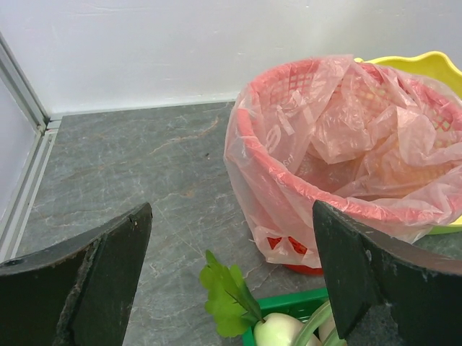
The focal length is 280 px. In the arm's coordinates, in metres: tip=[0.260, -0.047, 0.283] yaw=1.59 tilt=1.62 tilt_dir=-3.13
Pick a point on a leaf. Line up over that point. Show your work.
Leaf: at (236, 311)
Spot straight below the gripper: (229, 312)
Gap right in the image ≈ 0.007 m
Gap up in the image ≈ 0.004 m
Image right, in the arm's axes = (cos(yaw), sin(yaw)) = (cos(1.59), sin(1.59)) = (-0.019, 1.000)
Image up, in the arm's axes = (-sin(yaw), cos(yaw)) = (-1.000, -0.019)
Move = gap right * image right + gap up * image up = 0.007 * (-0.019, 1.000) + 0.004 * (-1.000, -0.019) = (-0.004, 0.007) m
Target = tip + move = (0.260, -0.047) + (-0.004, 0.007) = (0.256, -0.040) m
Length of the move = sqrt((-0.004)^2 + 0.007^2) = 0.008 m
Lined up before moving (within 0.02 m)? 0.008 < 0.02, so yes
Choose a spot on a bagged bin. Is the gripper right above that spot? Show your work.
Bagged bin: at (362, 137)
Spot straight below the gripper: (229, 312)
Gap right in the image ≈ 0.169 m
Gap up in the image ≈ 0.192 m
Image right, in the arm's axes = (cos(yaw), sin(yaw)) = (cos(1.59), sin(1.59)) = (-0.019, 1.000)
Image up, in the arm's axes = (-sin(yaw), cos(yaw)) = (-1.000, -0.019)
Move = gap right * image right + gap up * image up = 0.169 * (-0.019, 1.000) + 0.192 * (-1.000, -0.019) = (-0.195, 0.165) m
Target = tip + move = (0.260, -0.047) + (-0.195, 0.165) = (0.065, 0.118) m
Length of the move = sqrt((-0.195)^2 + 0.165^2) = 0.255 m
Lined up (within 0.02 m)? 0.255 >= 0.02, so no
